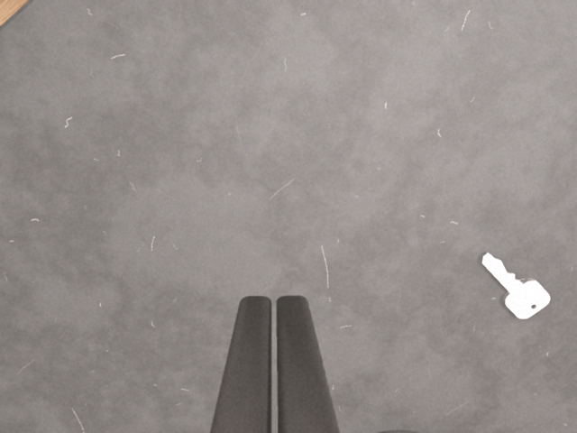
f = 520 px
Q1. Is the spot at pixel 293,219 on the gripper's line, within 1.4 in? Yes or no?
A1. no

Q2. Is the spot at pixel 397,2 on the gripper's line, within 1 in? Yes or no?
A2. no

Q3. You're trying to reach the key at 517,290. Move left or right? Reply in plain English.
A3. Relative to the gripper, the key at 517,290 is on the right.

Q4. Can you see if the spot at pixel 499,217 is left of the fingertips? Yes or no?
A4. no

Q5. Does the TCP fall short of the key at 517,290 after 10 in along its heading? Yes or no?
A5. no

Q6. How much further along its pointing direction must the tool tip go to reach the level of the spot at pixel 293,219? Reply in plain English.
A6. Looking down the gripper's axis, the fingertips are behind the spot at pixel 293,219 by 6.7 in.

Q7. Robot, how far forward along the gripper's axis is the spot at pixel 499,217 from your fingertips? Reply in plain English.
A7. The approach depth from the fingertips to the spot at pixel 499,217 is about 6.7 in.

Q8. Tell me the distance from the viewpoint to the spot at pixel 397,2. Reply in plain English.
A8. The estimated depth of the spot at pixel 397,2 from the camera is 9.5 in.

